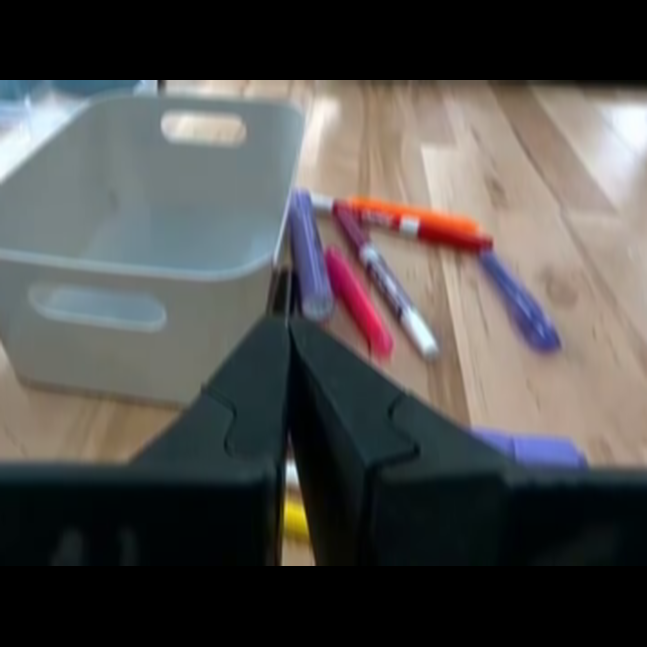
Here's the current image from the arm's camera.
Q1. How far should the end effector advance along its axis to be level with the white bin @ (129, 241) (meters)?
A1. 0.291 m

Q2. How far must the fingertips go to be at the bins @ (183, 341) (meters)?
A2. 0.149 m

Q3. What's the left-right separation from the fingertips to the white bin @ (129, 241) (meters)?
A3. Left 0.090 m

